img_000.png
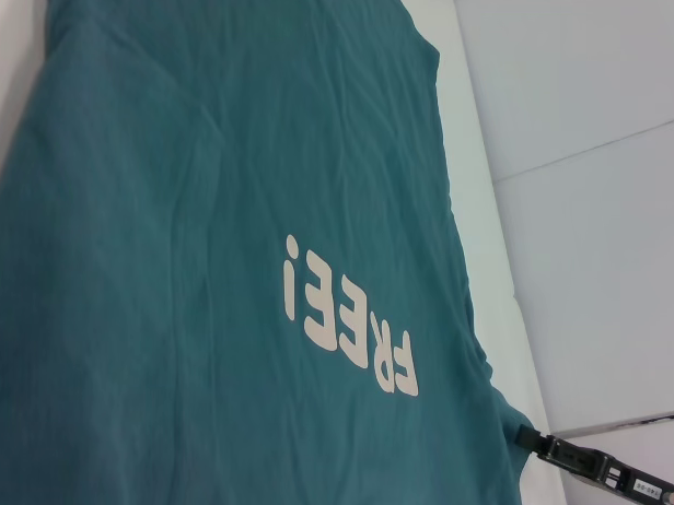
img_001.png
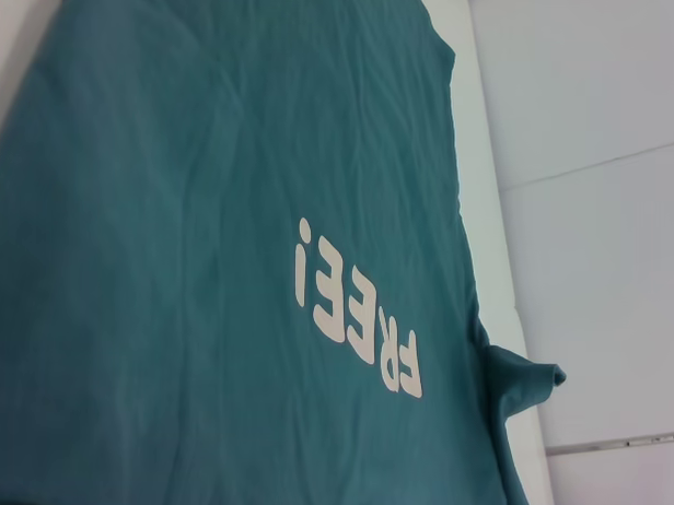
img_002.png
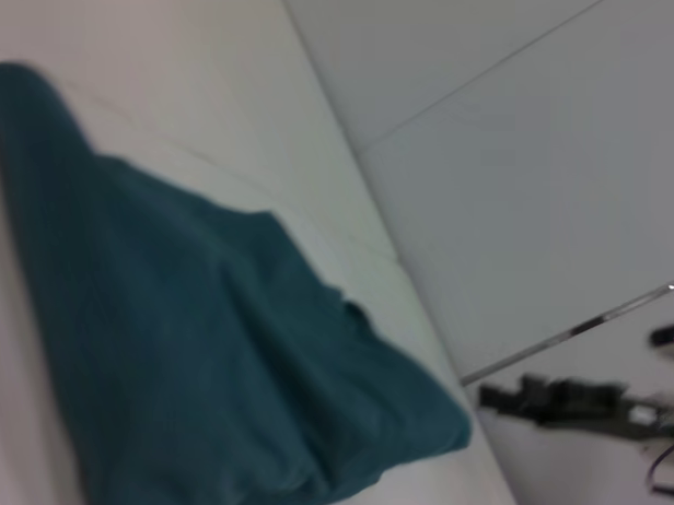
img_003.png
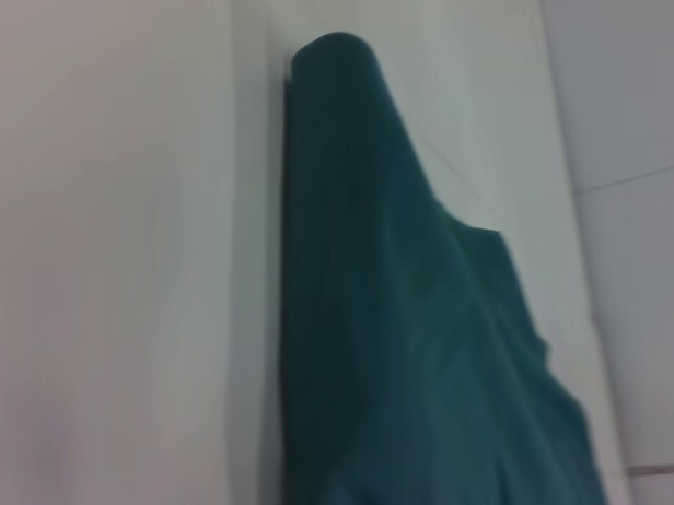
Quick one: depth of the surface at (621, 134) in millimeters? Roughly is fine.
935 mm

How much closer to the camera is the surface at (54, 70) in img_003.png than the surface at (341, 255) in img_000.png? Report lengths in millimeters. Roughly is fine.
198 mm

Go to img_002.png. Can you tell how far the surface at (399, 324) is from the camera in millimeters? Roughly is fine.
783 mm

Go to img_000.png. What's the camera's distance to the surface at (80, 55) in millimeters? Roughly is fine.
230 mm

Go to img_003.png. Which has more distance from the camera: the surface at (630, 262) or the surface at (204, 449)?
the surface at (630, 262)

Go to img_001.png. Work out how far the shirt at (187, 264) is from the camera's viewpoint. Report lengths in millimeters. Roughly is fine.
229 mm

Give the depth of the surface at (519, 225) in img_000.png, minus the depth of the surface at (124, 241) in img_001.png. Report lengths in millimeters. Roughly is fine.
771 mm

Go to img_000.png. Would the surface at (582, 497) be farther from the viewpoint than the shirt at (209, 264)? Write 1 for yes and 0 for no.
1

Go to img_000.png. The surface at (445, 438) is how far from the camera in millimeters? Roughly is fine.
480 mm

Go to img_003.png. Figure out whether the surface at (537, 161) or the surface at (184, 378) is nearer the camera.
the surface at (184, 378)

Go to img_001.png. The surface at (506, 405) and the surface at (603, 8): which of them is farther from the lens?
the surface at (603, 8)

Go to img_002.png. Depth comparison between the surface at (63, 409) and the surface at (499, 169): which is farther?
the surface at (499, 169)

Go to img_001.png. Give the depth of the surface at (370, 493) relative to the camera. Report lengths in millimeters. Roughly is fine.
330 mm

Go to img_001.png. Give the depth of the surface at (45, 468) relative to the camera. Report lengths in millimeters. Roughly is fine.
139 mm

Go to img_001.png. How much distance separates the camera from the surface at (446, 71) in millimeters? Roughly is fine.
755 mm

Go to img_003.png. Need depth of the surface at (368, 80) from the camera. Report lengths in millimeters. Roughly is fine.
301 mm

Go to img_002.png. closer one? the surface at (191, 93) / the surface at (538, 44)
the surface at (191, 93)

